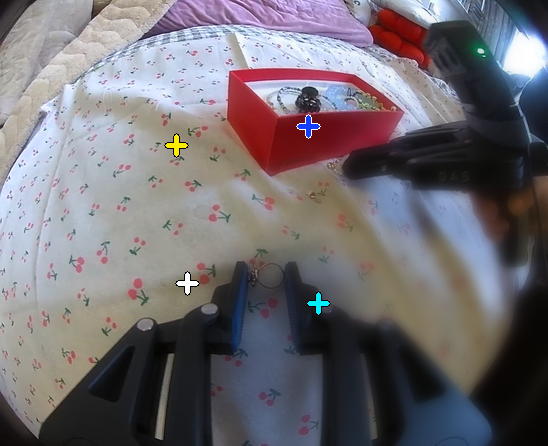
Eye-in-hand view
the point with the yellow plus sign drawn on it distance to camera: 167 millimetres
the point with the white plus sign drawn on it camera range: 117 millimetres
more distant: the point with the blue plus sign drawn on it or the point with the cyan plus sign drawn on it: the point with the blue plus sign drawn on it
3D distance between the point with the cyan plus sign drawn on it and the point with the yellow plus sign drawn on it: 166 millimetres
